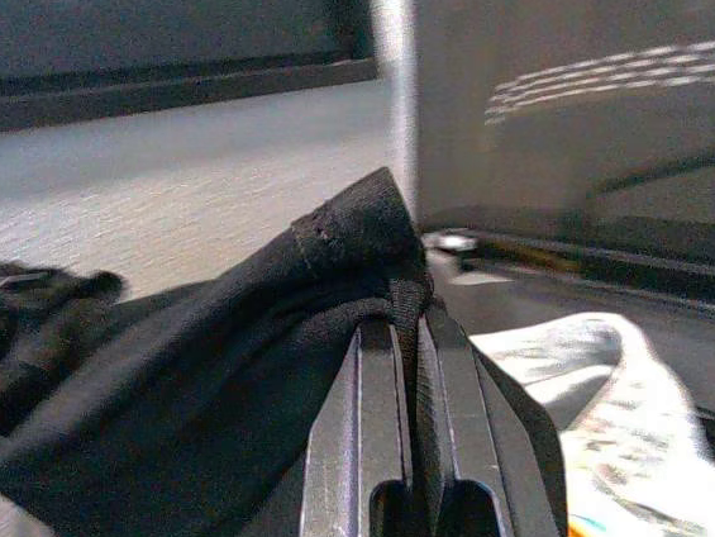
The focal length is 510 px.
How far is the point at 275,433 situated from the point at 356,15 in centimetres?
55.7

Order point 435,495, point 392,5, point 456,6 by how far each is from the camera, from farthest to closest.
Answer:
1. point 392,5
2. point 456,6
3. point 435,495

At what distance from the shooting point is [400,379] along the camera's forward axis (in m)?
0.079

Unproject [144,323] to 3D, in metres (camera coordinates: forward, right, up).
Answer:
(0.115, -0.048, -0.012)

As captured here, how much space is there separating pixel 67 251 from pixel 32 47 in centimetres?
15.4

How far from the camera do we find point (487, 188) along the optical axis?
43.5 cm

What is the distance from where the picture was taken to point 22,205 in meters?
0.364

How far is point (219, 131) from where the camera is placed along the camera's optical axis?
1.528ft

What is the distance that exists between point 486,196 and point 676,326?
170 millimetres

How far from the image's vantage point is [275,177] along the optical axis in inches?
20.36

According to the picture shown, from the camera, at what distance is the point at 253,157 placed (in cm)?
49.5

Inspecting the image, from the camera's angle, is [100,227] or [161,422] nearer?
[161,422]

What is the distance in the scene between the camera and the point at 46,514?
0.111 meters

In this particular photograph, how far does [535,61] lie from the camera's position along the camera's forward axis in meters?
0.378

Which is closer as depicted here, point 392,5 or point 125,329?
point 125,329

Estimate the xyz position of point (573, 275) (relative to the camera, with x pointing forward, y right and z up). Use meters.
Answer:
(0.396, 0.166, -0.005)

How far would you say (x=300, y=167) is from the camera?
53.6 cm

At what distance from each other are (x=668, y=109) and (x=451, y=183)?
0.559ft

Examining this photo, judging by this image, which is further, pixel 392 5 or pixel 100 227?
pixel 392 5

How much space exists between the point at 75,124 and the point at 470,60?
0.313 meters

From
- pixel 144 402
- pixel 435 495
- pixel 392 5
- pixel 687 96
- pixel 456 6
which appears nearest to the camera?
pixel 435 495

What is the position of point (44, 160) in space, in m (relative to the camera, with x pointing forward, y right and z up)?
(0.368, -0.232, 0.080)

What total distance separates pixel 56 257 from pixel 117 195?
0.219ft
